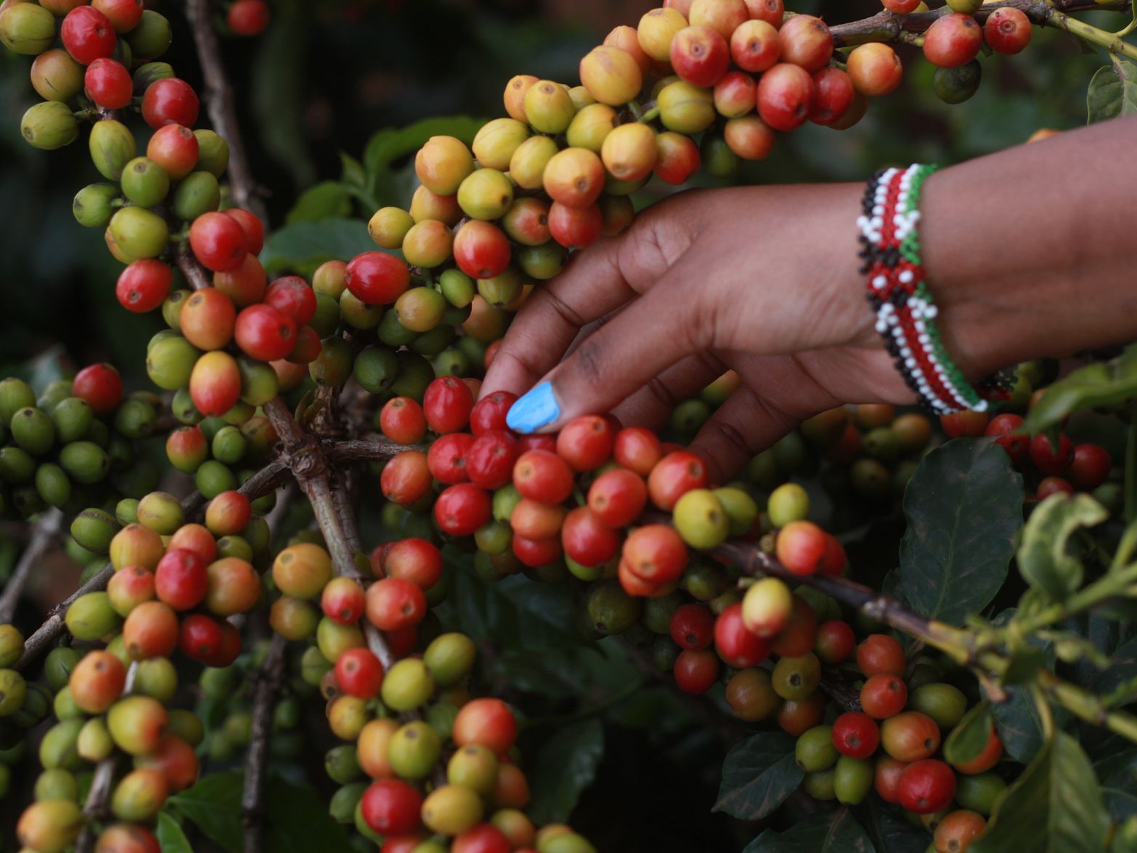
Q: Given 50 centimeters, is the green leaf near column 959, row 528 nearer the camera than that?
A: yes
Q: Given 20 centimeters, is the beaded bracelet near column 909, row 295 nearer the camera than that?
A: no
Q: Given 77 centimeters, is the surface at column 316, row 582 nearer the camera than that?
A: yes
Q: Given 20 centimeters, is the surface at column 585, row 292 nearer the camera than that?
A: no
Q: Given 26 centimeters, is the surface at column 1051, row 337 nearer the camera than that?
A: no
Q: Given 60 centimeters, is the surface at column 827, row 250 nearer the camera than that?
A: yes
